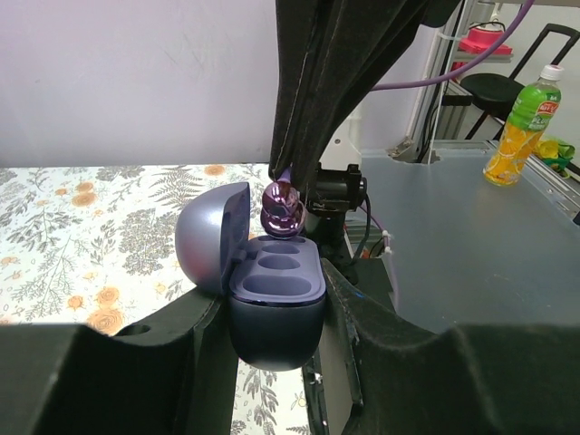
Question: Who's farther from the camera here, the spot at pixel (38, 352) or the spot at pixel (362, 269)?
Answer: the spot at pixel (362, 269)

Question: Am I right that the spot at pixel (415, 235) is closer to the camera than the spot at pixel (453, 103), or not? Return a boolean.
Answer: true

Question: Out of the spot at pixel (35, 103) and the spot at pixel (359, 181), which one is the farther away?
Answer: the spot at pixel (35, 103)

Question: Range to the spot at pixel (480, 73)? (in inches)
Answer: 69.8 inches

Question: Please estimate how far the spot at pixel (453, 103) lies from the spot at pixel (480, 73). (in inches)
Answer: 40.4 inches

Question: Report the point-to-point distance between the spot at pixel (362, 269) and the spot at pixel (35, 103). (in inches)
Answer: 26.2 inches

